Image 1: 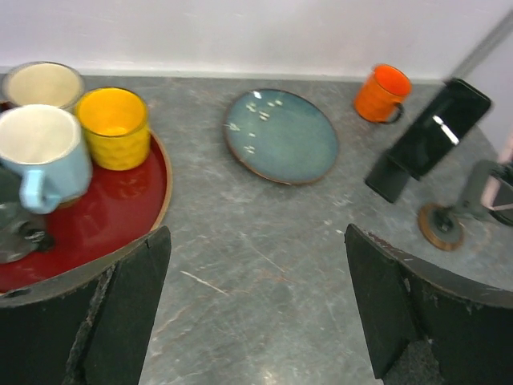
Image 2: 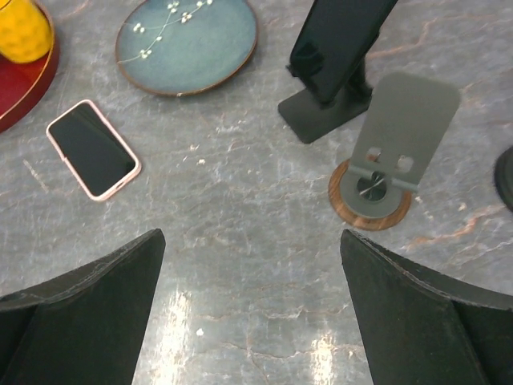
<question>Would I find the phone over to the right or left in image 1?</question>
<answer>right</answer>
